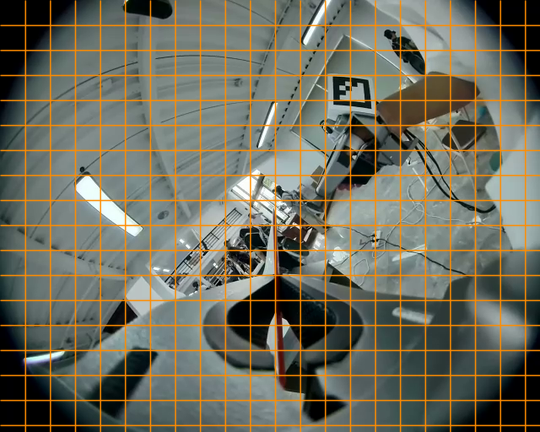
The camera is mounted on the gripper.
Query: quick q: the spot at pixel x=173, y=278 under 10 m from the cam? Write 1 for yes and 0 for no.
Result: 1
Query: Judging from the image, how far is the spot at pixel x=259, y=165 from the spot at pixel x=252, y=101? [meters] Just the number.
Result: 2.33
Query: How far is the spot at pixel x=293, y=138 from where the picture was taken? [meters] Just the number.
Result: 4.12
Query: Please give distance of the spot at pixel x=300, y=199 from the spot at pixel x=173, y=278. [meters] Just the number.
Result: 8.53
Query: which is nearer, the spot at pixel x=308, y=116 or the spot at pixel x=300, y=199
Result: spot at pixel x=300, y=199
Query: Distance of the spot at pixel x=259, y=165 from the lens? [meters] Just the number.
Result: 4.28
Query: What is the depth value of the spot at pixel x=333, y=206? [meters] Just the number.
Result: 3.59
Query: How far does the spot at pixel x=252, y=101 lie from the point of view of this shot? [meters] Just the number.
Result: 2.01
